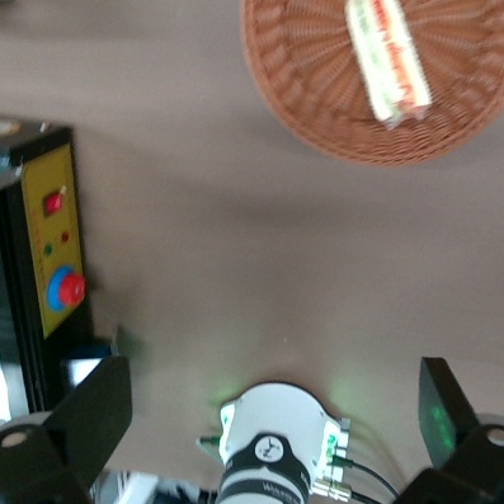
If the sandwich slid sideways at a constant speed, which way, left or right, would get it out of the photo sooner?
right
Suppose a check flags an error unless the sandwich sits right of the gripper from the camera's view. Would the check pass?
yes
